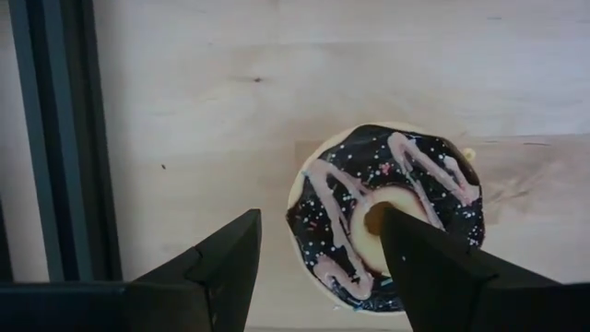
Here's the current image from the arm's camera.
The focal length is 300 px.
In the wrist view, how should the gripper be shifted to sit in line with the dark frame rail at pixel (55, 138)? Answer in a sentence. -> The planar move that aligns the end effector with the dark frame rail at pixel (55, 138) is 11.9cm left and 2.3cm up.
Calculate the end-effector-frame translation, excluding approach, that aligns the gripper with the chocolate-iced donut at pixel (383, 217). Answer in a sentence. -> The sideways and vertical offset from the gripper's axis to the chocolate-iced donut at pixel (383, 217) is 2.0cm right and 0.4cm up.
